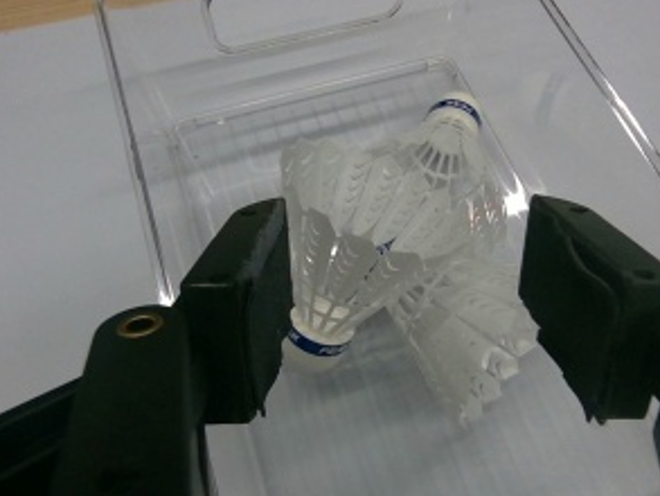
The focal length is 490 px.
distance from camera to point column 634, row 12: 28.3 cm
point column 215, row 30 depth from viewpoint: 27.5 cm
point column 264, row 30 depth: 27.5 cm
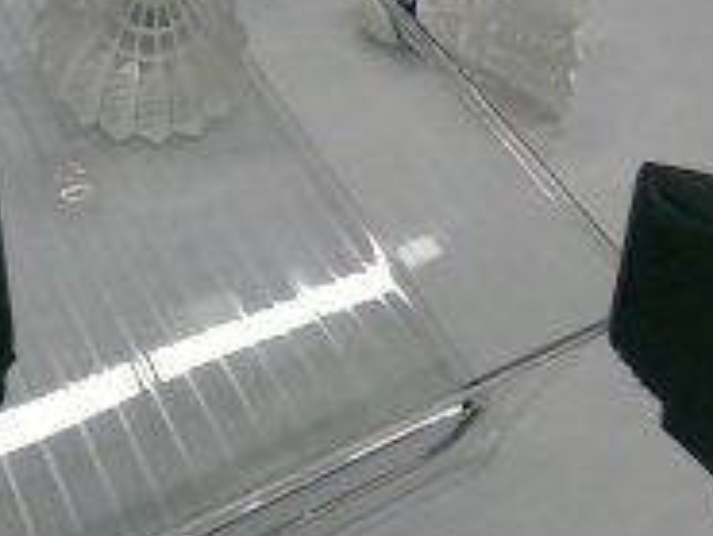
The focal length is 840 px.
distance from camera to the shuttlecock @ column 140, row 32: 28.0 cm
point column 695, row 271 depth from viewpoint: 9.2 cm
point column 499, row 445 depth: 23.6 cm
